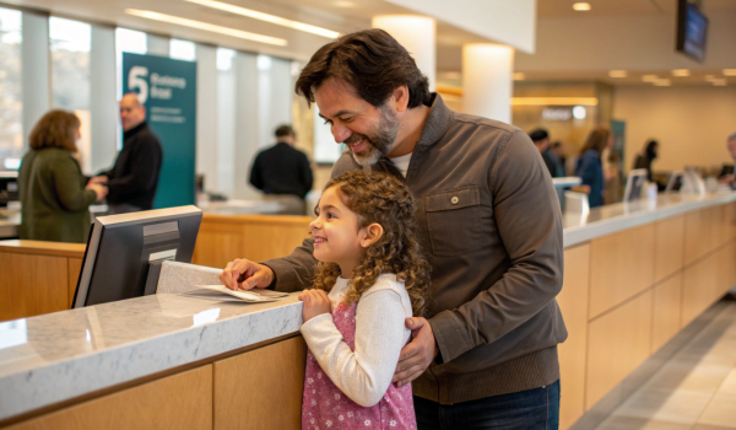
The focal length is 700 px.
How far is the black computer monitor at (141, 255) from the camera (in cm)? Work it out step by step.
Opposite edges: (72, 306), (201, 211)
True size ≈ 35.5 cm
Size in pixels = √((201 − 72)² + (306 − 211)²) = 160 px
Distance = focal length × true size / size in pixels = 700 × 35.5 / 160 = 155.3 cm
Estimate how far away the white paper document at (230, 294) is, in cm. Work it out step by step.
Opposite edges: (184, 293), (289, 294)
True size ≈ 21.8 cm
Size in pixels = √((289 − 184)² + (294 − 293)²) = 105 px
Distance = focal length × true size / size in pixels = 700 × 21.8 / 105 = 145.3 cm
